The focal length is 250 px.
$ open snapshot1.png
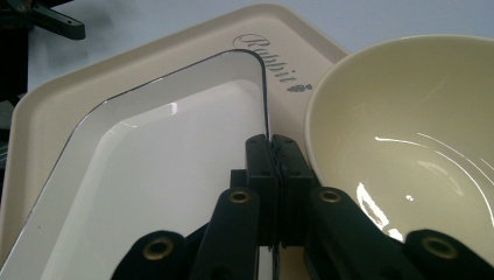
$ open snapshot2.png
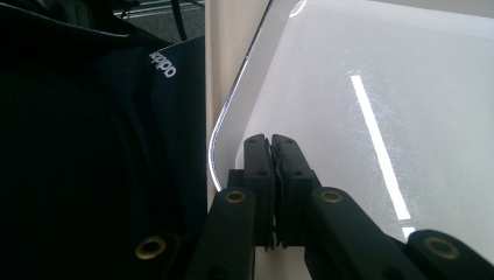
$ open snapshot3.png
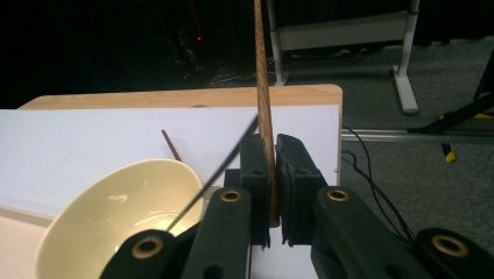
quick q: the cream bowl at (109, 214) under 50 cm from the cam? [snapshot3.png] Yes.
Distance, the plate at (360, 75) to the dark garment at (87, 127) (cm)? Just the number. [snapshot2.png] 18.5
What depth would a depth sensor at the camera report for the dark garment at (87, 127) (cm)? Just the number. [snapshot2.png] 17.6
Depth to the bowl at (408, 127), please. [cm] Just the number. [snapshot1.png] 15.5
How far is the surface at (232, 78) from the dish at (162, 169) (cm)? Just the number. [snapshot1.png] 9.3
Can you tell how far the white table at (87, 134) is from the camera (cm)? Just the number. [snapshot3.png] 43.1
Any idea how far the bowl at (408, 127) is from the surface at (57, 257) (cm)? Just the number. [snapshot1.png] 22.6
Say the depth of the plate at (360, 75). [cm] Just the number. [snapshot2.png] 15.5
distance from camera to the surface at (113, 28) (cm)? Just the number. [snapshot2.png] 26.4
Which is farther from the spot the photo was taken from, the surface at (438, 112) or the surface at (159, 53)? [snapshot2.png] surface at (159, 53)
